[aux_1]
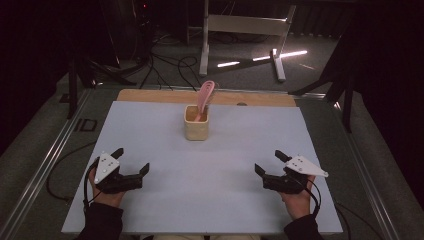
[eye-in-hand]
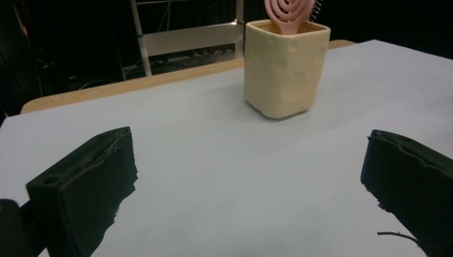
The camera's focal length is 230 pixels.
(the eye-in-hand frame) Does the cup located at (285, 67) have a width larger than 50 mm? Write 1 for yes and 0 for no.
1
